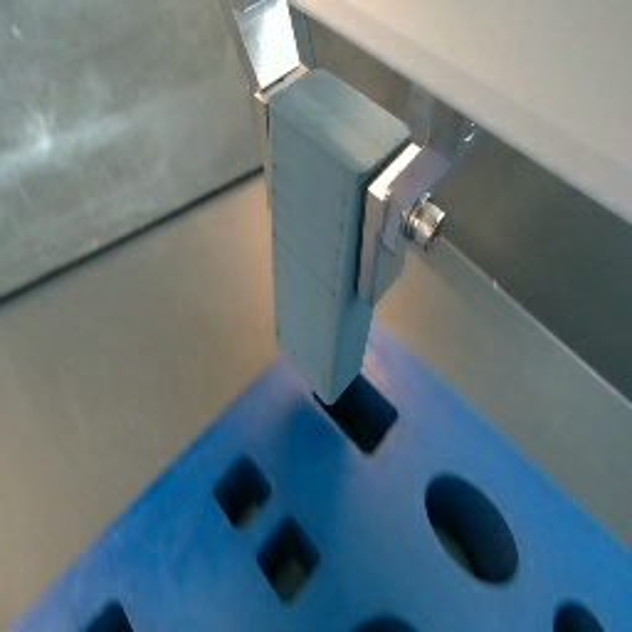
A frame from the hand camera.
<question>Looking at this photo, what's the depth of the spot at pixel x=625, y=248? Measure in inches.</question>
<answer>10.0 inches</answer>
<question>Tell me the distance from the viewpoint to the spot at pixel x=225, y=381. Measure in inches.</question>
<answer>11.0 inches</answer>
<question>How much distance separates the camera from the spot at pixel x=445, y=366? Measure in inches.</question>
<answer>11.3 inches</answer>
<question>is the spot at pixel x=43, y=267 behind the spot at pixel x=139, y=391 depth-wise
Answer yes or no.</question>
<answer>yes</answer>
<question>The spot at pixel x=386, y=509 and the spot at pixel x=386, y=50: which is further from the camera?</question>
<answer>the spot at pixel x=386, y=509</answer>
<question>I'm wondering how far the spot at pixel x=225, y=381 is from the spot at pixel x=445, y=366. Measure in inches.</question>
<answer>6.4 inches</answer>
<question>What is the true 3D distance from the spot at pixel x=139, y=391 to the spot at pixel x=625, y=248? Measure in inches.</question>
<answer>13.4 inches</answer>
